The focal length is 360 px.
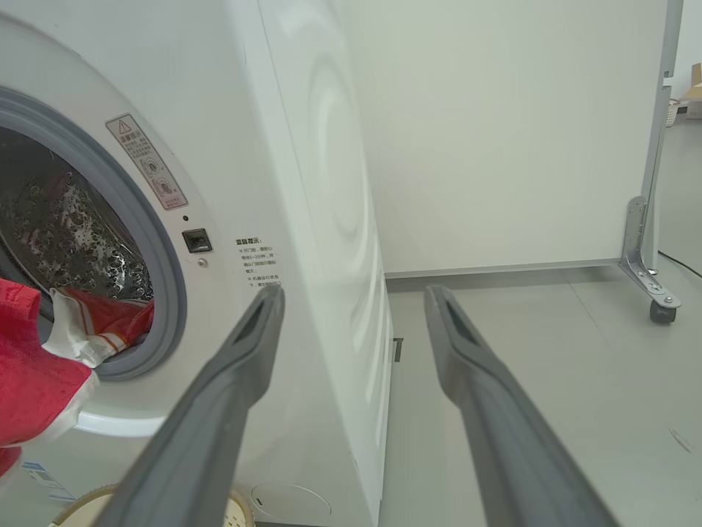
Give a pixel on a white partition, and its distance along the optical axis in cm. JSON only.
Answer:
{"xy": [509, 132], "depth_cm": 72.0}

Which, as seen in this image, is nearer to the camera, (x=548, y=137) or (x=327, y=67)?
(x=327, y=67)

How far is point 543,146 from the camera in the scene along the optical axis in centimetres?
72.2

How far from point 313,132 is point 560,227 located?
0.687 metres

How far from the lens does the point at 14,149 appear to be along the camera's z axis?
390 mm

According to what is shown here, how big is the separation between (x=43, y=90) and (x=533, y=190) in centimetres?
80.3

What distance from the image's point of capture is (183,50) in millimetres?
213

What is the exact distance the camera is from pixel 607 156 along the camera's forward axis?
0.714 meters

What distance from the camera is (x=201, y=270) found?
0.300 metres

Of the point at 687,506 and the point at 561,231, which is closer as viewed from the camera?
the point at 687,506

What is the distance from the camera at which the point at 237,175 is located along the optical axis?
0.241 m

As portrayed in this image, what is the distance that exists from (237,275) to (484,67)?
0.639 m

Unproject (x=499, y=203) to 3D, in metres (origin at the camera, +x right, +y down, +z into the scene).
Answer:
(0.323, -0.131, 0.793)

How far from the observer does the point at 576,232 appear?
798 millimetres

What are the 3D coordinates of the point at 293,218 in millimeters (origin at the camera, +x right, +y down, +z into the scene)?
(-42, -32, 259)

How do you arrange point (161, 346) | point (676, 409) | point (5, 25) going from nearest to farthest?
point (5, 25), point (161, 346), point (676, 409)

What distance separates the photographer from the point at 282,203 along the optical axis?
24.9 centimetres

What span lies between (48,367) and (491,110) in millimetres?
769
